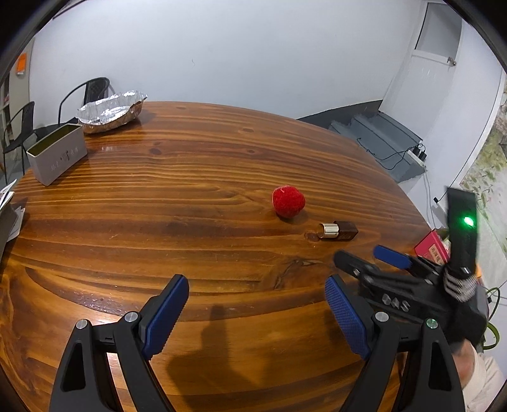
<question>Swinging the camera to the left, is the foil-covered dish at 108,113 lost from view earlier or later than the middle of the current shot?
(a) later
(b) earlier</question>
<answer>(a) later</answer>
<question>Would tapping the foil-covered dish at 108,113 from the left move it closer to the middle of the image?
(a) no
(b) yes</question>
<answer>(b) yes</answer>
